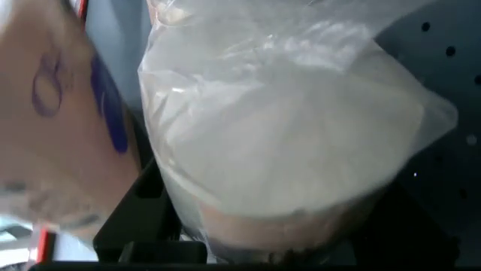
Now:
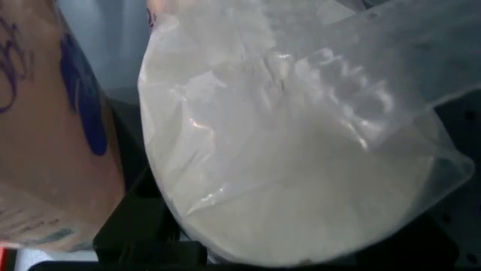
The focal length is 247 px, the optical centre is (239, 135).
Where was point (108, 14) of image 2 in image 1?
[128, 36]
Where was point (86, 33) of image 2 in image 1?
[110, 53]
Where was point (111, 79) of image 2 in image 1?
[131, 91]
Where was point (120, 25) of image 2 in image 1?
[138, 44]
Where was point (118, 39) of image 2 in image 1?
[136, 57]
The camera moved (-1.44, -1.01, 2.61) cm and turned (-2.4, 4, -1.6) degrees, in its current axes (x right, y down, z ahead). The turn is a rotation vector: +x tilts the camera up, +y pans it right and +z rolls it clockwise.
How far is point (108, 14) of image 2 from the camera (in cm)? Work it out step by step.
In image 1: (128, 36)
Lens distortion: small
Corrected for the turn = (128, 36) rotated by (2.4, -4, 1.6) degrees = (107, 17)
Shift in y = 17 - 14 = 3 px, too small to triangulate
Depth by eye ~ 32.5 cm
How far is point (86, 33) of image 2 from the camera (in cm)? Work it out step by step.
In image 1: (110, 53)
Lens distortion: small
Corrected for the turn = (110, 53) rotated by (2.4, -4, 1.6) degrees = (88, 34)
Shift in x = 88 - 86 = 2 px, too small to triangulate
Depth by eye ~ 30.1 cm
